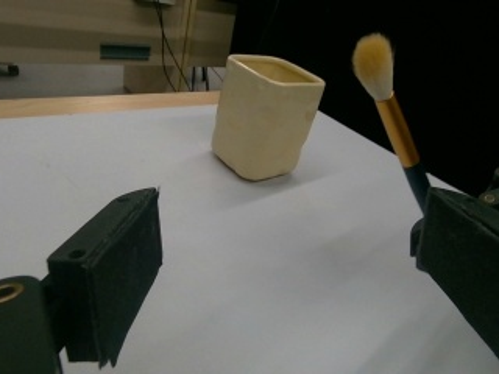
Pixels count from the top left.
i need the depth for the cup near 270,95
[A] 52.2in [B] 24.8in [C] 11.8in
[C] 11.8in
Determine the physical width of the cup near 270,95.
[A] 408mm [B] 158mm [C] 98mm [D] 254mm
[C] 98mm
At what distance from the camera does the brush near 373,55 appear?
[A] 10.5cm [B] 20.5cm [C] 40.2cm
[A] 10.5cm
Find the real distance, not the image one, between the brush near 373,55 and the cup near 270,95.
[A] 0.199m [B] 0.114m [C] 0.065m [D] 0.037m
[A] 0.199m
